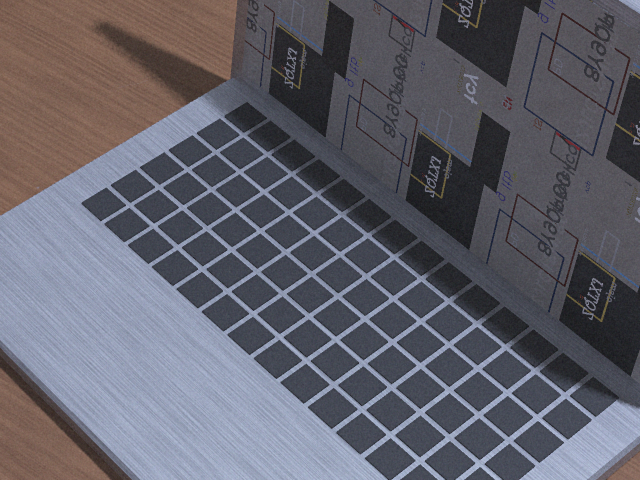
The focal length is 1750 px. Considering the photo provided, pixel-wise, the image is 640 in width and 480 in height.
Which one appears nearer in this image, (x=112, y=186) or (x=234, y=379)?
(x=234, y=379)

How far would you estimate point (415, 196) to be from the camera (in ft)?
2.866

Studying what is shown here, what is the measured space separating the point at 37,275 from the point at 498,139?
0.234 m

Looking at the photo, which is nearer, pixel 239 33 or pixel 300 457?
pixel 300 457

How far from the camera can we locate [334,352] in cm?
82.5

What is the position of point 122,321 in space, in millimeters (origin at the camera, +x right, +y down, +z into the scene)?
(-94, 39, 837)

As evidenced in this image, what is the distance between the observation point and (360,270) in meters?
0.861

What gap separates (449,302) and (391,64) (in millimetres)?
118

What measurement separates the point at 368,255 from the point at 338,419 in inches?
3.98

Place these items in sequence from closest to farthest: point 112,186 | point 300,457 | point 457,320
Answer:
point 300,457, point 457,320, point 112,186

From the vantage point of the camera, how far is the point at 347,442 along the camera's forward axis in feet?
2.597

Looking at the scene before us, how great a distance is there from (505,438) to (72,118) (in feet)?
1.007

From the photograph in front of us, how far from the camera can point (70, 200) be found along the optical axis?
888mm

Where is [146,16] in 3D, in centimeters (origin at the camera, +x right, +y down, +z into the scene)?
(-9.9, -12.8, 100.1)

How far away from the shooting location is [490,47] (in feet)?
2.577

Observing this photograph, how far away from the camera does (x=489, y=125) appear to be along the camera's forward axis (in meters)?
0.809

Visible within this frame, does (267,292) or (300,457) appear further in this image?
(267,292)

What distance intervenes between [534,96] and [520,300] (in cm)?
11.6

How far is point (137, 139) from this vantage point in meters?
0.918

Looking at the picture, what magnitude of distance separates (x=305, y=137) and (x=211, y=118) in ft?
0.170

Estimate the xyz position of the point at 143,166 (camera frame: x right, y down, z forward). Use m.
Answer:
(-0.091, -0.038, 0.904)

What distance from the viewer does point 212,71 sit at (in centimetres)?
97.2

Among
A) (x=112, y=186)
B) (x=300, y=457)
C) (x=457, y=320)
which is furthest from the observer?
(x=112, y=186)
